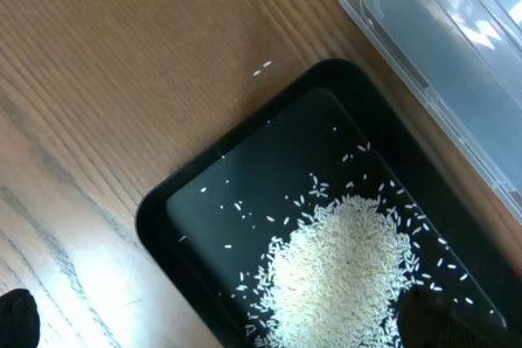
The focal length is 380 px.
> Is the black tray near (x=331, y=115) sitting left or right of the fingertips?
right
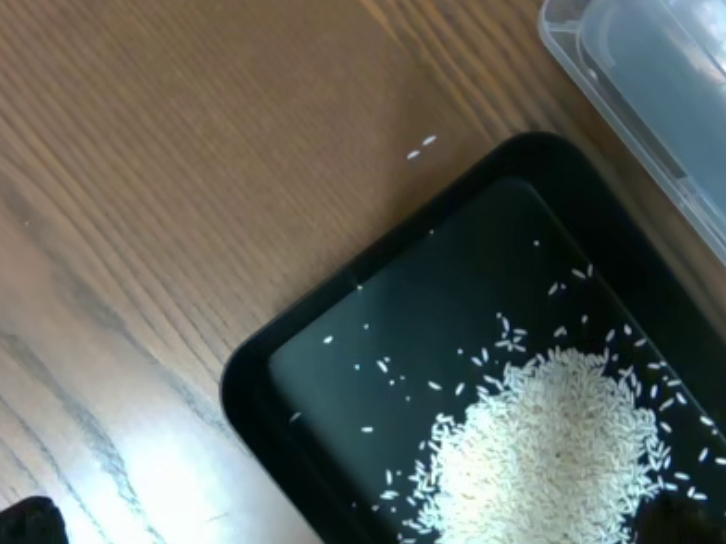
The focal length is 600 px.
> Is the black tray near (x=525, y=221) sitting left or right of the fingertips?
right
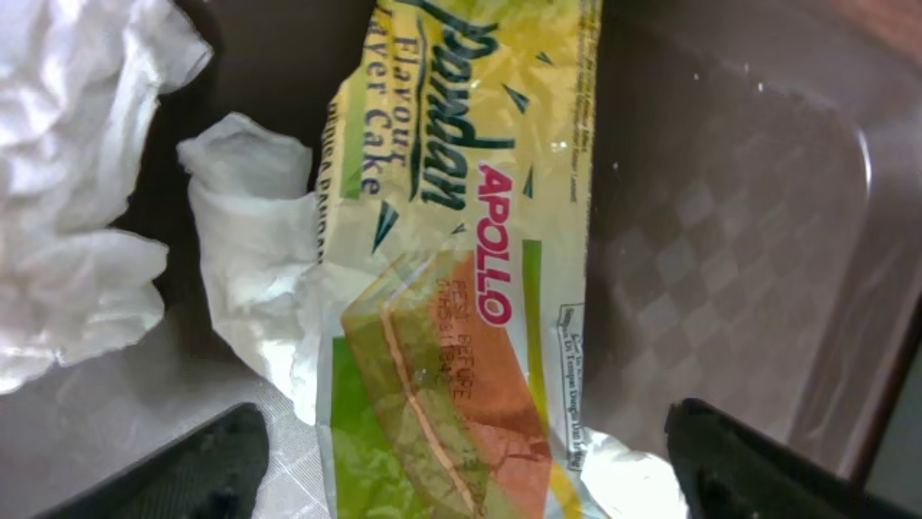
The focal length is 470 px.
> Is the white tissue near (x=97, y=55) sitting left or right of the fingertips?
left
